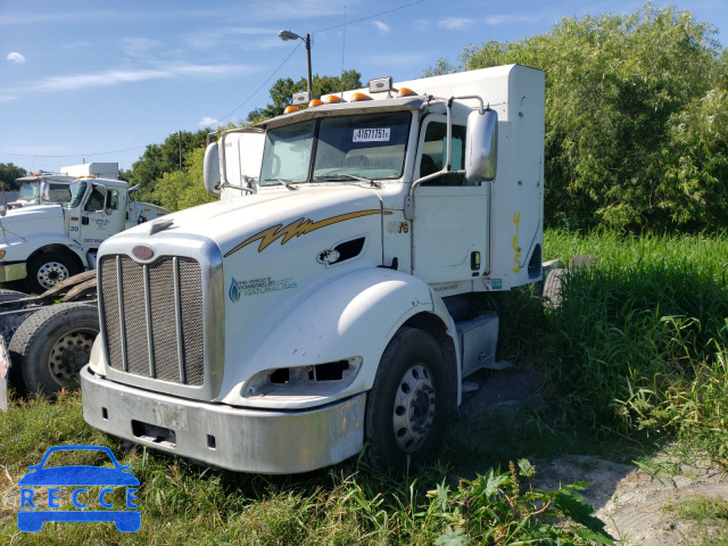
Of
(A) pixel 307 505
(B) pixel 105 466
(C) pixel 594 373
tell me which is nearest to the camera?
(A) pixel 307 505

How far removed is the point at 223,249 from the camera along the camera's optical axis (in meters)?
3.35

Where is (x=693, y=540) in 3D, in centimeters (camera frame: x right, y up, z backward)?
(180, -146, -325)

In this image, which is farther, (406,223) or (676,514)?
(406,223)

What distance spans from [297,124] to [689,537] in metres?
4.04

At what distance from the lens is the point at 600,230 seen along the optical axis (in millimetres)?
13797

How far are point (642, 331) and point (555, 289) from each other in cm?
120

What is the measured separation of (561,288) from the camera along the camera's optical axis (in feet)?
20.8

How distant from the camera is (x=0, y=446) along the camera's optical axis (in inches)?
173

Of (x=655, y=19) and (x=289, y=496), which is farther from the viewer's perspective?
(x=655, y=19)

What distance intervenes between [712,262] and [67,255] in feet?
37.0

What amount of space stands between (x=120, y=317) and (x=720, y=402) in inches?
172

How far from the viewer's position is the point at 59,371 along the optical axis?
18.1 ft

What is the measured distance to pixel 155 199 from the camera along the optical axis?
33.7 meters

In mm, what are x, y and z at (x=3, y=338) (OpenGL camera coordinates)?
(-3402, -618, -5629)

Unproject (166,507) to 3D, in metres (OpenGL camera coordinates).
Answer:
(-1.17, -1.40, -3.54)

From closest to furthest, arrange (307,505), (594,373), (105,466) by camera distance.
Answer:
(307,505) → (105,466) → (594,373)

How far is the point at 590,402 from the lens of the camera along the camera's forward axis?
5.03 meters

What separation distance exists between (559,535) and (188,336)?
2.24 meters

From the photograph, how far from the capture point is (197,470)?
396 centimetres

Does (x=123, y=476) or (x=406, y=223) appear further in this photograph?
(x=406, y=223)

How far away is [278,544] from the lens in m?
3.13

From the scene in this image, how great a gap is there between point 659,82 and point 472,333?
10674 mm
